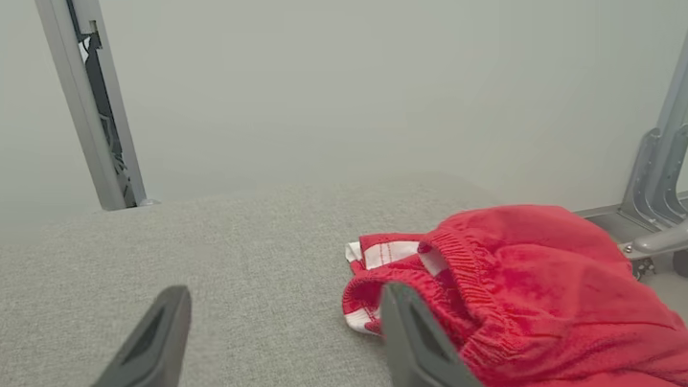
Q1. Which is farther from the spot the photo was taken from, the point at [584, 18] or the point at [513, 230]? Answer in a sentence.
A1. I'd go with the point at [584, 18].

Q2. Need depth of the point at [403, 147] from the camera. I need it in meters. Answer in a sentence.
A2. I'd estimate 0.845 m.

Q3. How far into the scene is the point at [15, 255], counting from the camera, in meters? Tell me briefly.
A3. Around 0.343 m.

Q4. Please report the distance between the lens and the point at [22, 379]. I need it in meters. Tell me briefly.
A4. Roughly 0.218 m.

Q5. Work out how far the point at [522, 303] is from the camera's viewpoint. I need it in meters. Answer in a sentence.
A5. I'd estimate 0.224 m.

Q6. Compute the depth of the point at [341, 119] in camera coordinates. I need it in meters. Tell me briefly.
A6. Approximately 0.787 m.

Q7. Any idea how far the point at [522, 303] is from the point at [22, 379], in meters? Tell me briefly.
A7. Roughly 0.254 m in a straight line.

